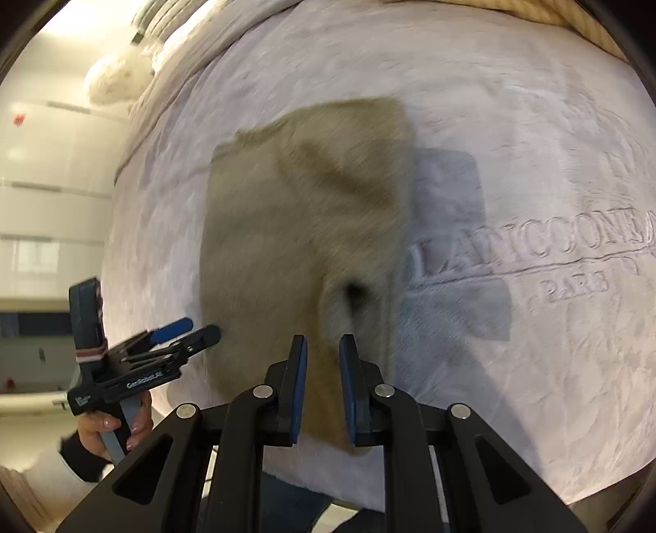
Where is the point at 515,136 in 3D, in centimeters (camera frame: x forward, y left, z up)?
(13.3, -15.6, 11.6)

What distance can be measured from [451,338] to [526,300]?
5.9cm

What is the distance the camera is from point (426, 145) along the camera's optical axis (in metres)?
0.173

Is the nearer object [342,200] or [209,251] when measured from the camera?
[342,200]

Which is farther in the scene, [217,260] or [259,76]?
[259,76]

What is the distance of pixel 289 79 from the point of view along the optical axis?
0.258 meters

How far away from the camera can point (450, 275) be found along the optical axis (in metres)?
0.157

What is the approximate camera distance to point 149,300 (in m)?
0.399

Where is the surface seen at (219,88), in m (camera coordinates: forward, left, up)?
(0.344, 0.195, 0.362)

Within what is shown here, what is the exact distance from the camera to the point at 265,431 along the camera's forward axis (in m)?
0.058

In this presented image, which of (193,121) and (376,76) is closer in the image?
(376,76)

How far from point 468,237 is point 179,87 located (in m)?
0.752

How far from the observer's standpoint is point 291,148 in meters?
0.178

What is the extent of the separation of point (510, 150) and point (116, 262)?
0.878 m

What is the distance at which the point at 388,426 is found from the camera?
59mm

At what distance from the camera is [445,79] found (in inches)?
6.33

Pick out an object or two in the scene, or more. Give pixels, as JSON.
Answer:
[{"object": "white lamp", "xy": [111, 82]}]

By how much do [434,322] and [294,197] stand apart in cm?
13.1
